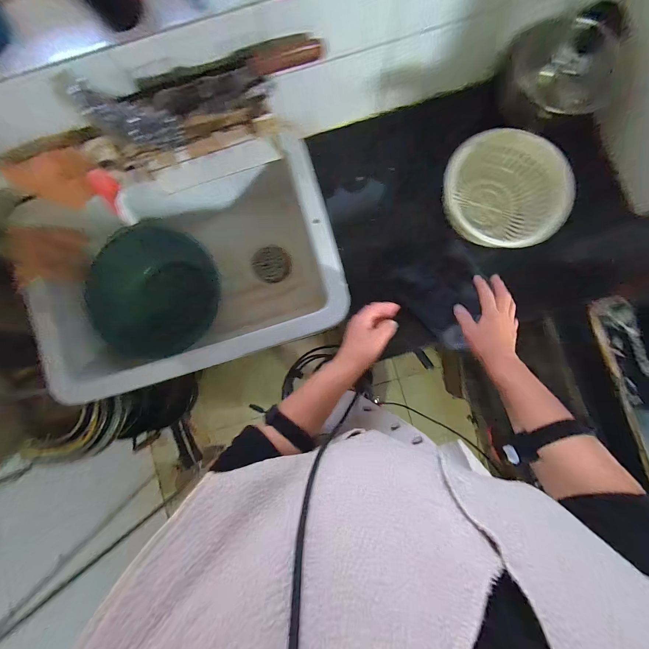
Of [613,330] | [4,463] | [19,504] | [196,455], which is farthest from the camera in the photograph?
[196,455]

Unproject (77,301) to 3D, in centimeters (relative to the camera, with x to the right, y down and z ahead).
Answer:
(-54.3, -5.1, 60.1)

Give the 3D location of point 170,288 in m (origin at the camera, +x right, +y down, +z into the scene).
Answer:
(-0.431, -0.099, 0.765)

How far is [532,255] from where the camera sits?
0.569 metres

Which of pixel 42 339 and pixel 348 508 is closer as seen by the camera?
pixel 348 508

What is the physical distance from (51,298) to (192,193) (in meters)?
0.348

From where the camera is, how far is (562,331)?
1.801 ft

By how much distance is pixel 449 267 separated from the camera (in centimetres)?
54.3

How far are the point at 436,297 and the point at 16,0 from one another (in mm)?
760

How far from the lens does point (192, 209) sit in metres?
0.561

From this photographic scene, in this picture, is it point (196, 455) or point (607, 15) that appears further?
point (196, 455)

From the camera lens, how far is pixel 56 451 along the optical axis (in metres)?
0.682

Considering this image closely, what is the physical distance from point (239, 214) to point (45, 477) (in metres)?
0.833

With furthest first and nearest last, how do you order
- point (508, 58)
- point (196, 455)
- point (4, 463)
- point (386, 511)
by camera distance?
point (196, 455) > point (4, 463) > point (508, 58) > point (386, 511)

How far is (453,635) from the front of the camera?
0.134m

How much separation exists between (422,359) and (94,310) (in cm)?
103.1

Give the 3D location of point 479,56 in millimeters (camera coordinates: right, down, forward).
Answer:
(288, -499, 510)

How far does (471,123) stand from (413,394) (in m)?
0.968

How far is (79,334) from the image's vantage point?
591mm

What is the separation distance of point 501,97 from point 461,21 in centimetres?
16.8

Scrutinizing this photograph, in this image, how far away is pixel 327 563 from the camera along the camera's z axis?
0.168m

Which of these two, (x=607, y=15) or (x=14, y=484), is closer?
(x=607, y=15)

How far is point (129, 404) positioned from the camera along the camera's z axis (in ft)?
2.623
